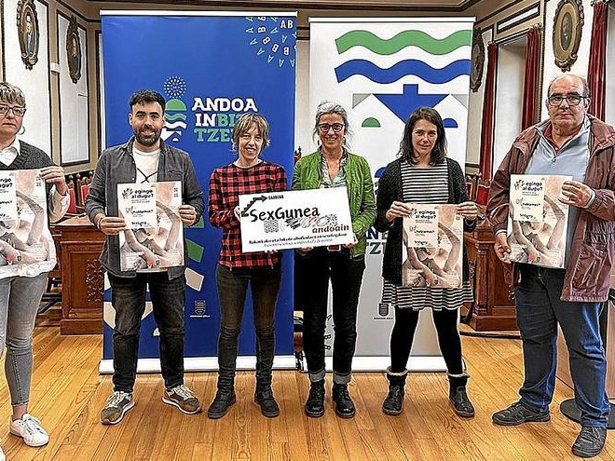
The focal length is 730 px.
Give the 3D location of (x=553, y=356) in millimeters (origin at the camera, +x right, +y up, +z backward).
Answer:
(1122, -575, -3322)

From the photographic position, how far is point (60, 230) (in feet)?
16.0

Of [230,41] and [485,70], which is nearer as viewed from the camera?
[230,41]

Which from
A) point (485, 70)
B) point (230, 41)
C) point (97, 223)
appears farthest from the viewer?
point (485, 70)

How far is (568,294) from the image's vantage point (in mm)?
2971

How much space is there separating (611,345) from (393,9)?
307 inches

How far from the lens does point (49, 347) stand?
4.74 metres

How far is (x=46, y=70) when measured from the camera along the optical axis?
8.50 m

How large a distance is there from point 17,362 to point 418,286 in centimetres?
179

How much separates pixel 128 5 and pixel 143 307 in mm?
7561

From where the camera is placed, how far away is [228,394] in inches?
140

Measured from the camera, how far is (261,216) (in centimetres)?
326

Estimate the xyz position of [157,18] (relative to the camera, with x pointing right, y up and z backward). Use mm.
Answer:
(-804, 1142, -3917)

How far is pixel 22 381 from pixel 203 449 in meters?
0.83

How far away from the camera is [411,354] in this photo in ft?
14.3

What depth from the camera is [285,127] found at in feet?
13.3

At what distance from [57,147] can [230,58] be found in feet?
18.3

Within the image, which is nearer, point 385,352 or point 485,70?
point 385,352

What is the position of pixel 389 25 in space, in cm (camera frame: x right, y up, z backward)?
(46, 115, -407)

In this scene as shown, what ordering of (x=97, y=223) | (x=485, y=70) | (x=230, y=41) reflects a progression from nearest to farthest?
(x=97, y=223) → (x=230, y=41) → (x=485, y=70)

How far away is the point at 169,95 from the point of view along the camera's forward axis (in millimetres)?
3976

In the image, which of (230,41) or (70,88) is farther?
(70,88)

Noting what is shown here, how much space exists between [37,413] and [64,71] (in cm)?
675
